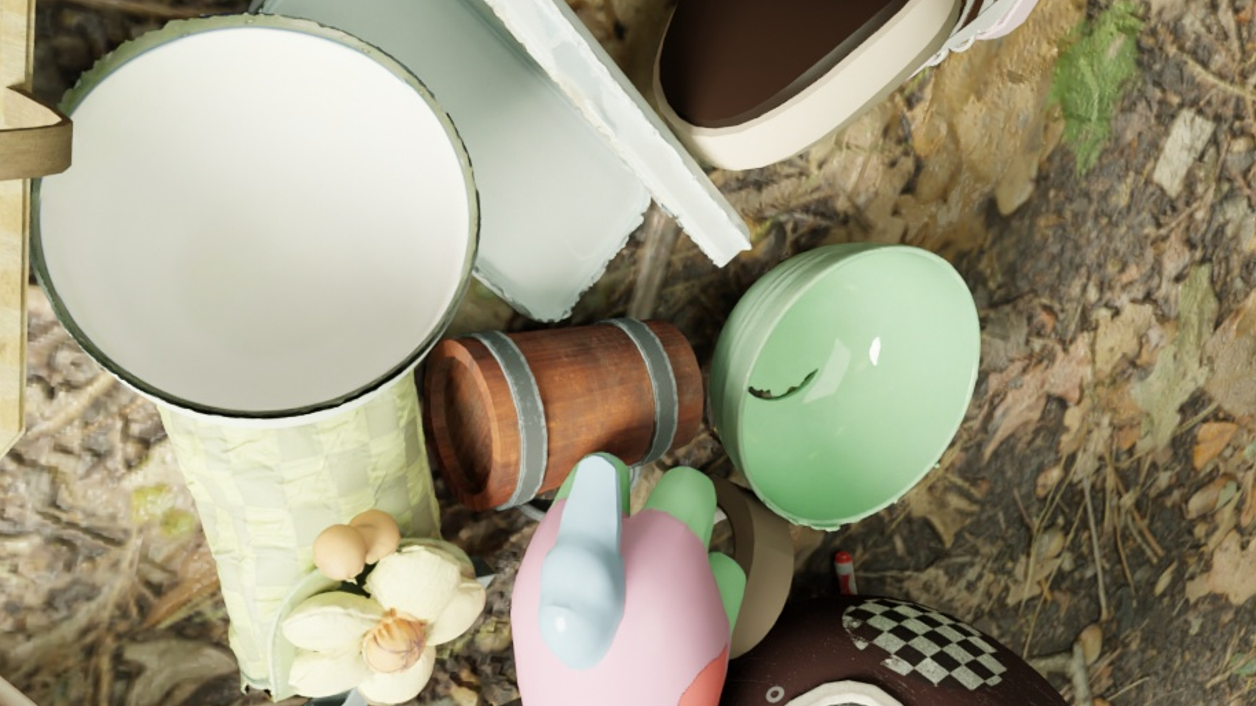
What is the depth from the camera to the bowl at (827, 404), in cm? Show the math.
Opposite edges: (843, 243), (843, 525)
Physical span parallel to the image plane ≈ 14.7 cm
Span in the image = 525 - 243 = 282 px
Focal length ≈ 1260 px
Distance from the camera = focal length * physical span / span in the image = 1260 * 14.7 / 282 = 65.7 cm
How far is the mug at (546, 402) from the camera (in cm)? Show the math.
Opposite edges: (426, 428), (704, 388)
Physical span parallel to the image plane ≈ 13.4 cm
Span in the image = sqrt((704 - 426)^2 + (428 - 388)^2) = 281 px
Distance from the camera = focal length * physical span / span in the image = 1260 * 13.4 / 281 = 60.1 cm
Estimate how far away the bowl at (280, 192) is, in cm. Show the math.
Opposite edges: (32, 218), (476, 218)
Physical span parallel to the image plane ≈ 16.4 cm
Span in the image = 476 - 32 = 444 px
Distance from the camera = focal length * physical span / span in the image = 1260 * 16.4 / 444 = 46.5 cm
